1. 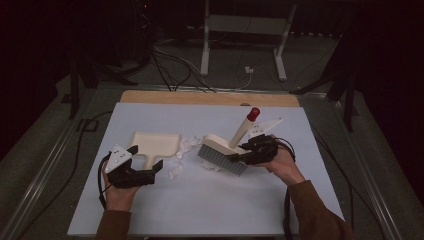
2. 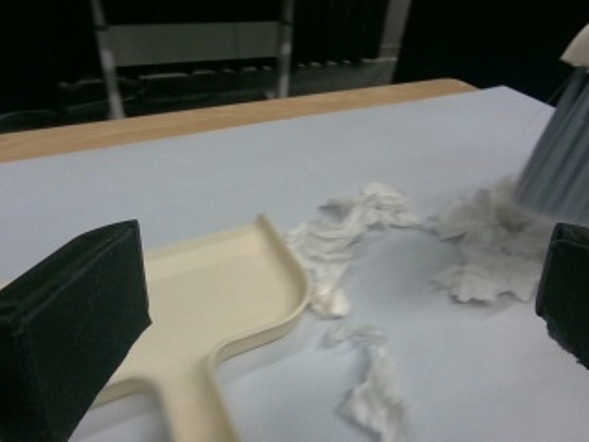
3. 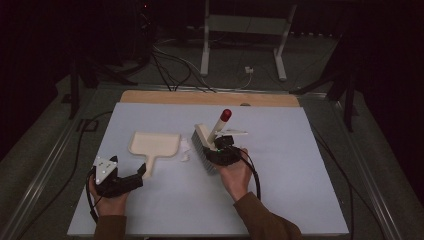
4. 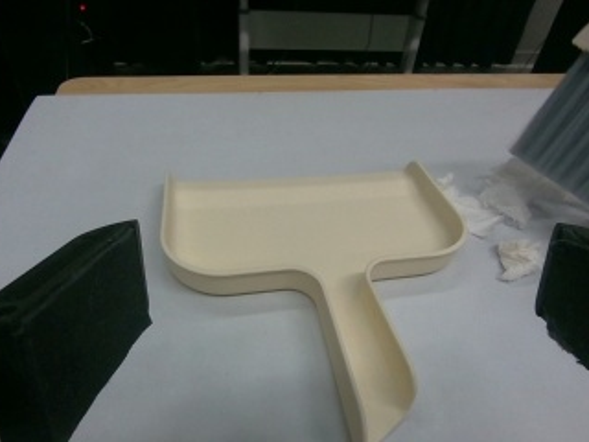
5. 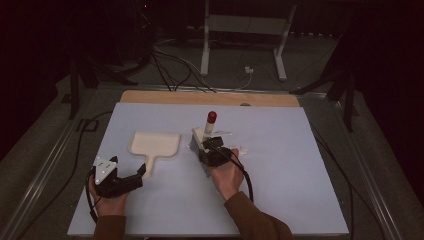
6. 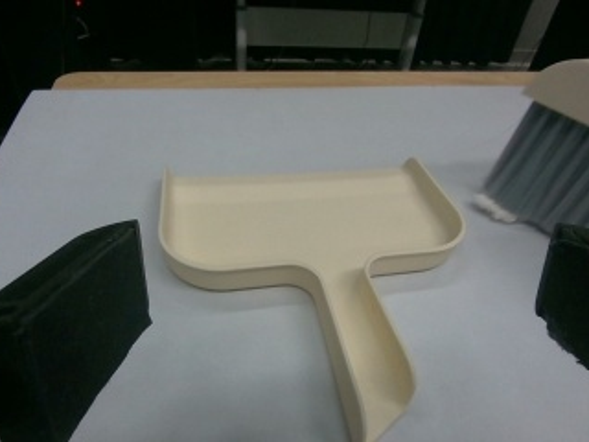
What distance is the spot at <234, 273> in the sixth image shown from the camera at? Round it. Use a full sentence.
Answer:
Judging by eye, the spot at <234, 273> in the sixth image shown is 20cm from the camera.
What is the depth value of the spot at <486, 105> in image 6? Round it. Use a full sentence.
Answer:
The distance from the camera to the spot at <486, 105> in image 6 is 42cm.
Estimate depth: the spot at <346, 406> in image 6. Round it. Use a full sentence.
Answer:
The spot at <346, 406> in image 6 appears at a camera distance of 16cm.
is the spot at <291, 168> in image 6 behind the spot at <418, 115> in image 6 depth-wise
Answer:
no
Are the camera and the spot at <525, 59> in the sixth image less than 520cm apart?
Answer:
yes
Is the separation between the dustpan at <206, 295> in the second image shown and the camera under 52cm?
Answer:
yes
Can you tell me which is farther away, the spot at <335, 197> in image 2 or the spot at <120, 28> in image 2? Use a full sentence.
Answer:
Of the spot at <335, 197> in image 2 and the spot at <120, 28> in image 2, the more remote from the camera is the spot at <120, 28> in image 2.
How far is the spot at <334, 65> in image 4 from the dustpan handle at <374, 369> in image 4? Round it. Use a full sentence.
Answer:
The estimated distance from the dustpan handle at <374, 369> in image 4 to the spot at <334, 65> in image 4 is 207cm.
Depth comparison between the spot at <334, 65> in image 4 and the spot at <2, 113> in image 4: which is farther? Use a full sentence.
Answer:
Of the spot at <334, 65> in image 4 and the spot at <2, 113> in image 4, the one farther from the camera is the spot at <334, 65> in image 4.
